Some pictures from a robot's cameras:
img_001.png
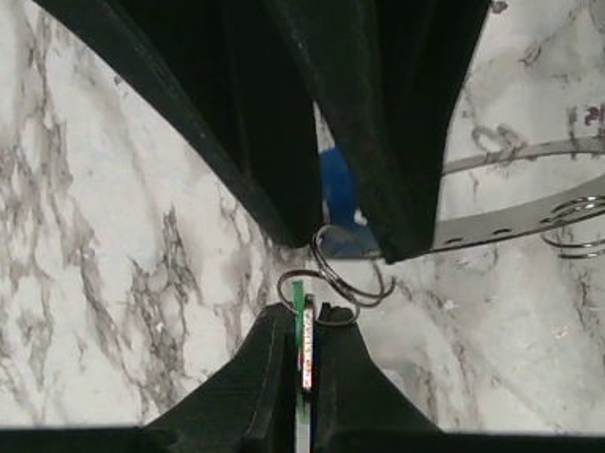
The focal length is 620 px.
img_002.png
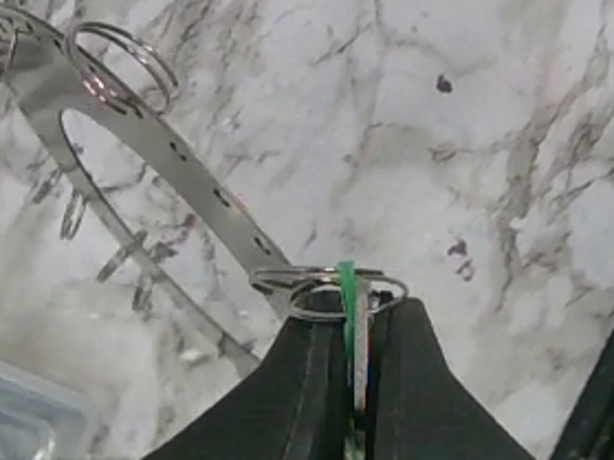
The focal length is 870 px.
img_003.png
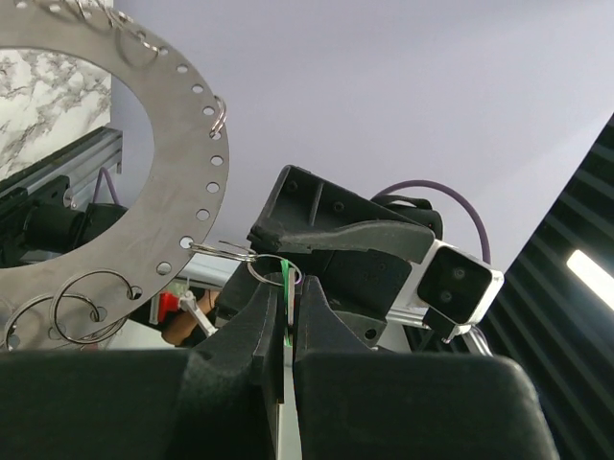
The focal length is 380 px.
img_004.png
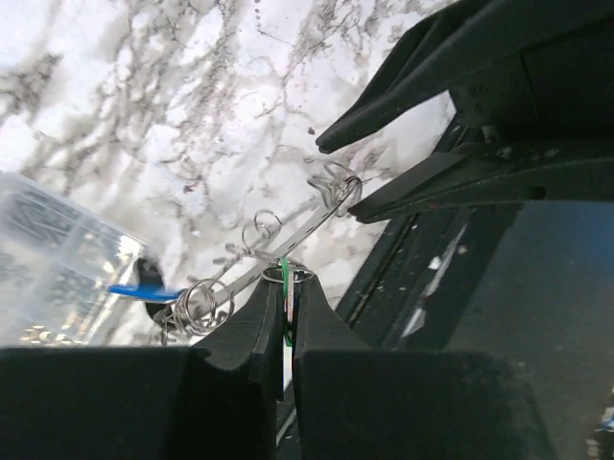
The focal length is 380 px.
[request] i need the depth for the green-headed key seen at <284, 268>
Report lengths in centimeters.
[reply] 13.7 centimeters.
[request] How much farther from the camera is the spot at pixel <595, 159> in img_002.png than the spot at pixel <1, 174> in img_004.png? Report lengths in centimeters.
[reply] 9.1 centimeters.
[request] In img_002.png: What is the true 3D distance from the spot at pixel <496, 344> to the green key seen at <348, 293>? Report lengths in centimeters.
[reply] 29.5 centimeters.
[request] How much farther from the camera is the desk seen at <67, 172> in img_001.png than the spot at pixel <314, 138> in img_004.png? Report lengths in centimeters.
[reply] 6.8 centimeters.
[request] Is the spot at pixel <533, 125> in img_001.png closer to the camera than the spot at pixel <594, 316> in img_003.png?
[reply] Yes.
